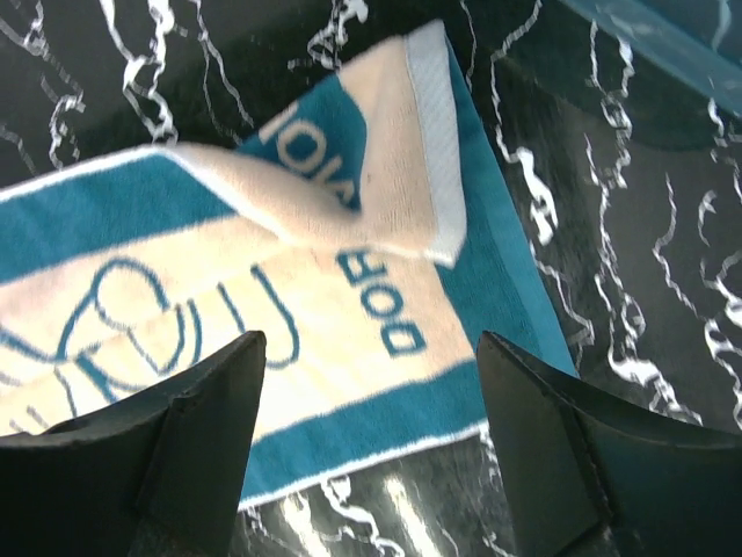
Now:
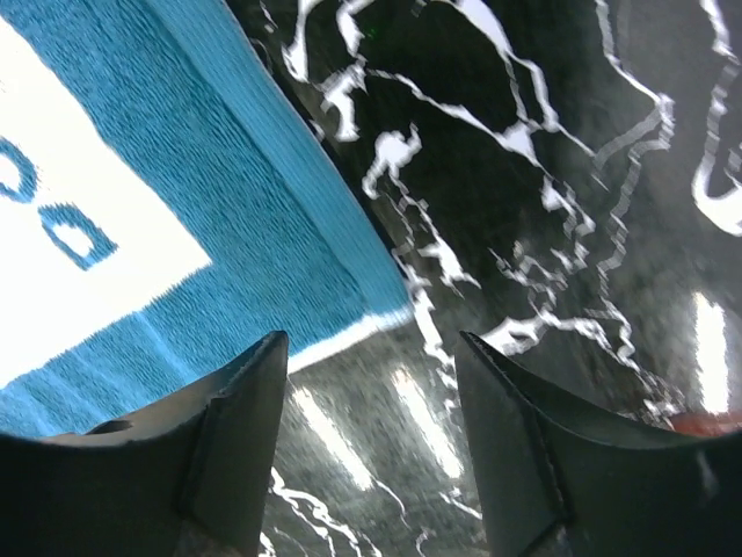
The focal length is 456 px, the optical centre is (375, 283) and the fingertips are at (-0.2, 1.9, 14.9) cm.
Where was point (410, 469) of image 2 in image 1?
[465, 520]
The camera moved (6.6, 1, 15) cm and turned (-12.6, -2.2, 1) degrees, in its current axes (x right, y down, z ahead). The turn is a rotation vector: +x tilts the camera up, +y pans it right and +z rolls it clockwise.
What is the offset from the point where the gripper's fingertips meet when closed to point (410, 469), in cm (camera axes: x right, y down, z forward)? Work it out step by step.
Same point in image 1: (465, 520)
Lens distortion: small
Without the rotation = (465, 520) rotated by (12.6, 2.2, -1) degrees = (478, 404)
Shift in x = 478 - 410 = 68 px
Pixels from centre = 478 - 375 = 103 px
Depth = (focal length · move right - pixels from centre · move ahead) / shift = (456 · 6.6 - 103 · 15) / 68 = (3009.6 - 1545) / 68 = 1464.6 / 68 = 21.5 cm
Right of the camera = (x - centre x) · depth / focal length = (410 - 375) · 21.5 / 456 = 1.7 cm
Down from the camera = (y - centre y) · depth / focal length = (469 - 283) · 21.5 / 456 = 8.8 cm
Offset = (right, down, depth) - fingertips = (1.7, 8.8, 21.5) - (-0.2, 1.9, 14.9) = (1.9, 6.9, 6.6) cm
Between the fingers? no
